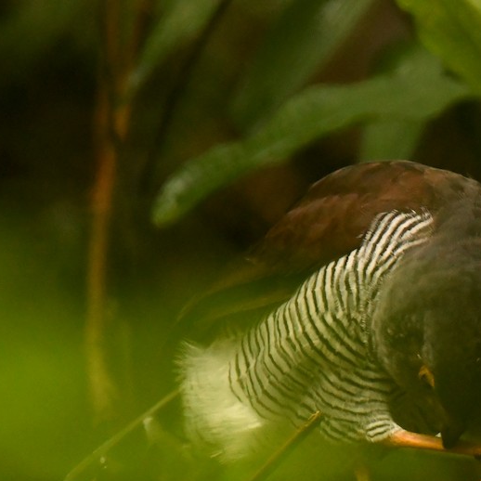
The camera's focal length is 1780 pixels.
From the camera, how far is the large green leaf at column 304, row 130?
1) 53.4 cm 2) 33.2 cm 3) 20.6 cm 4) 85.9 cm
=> 4
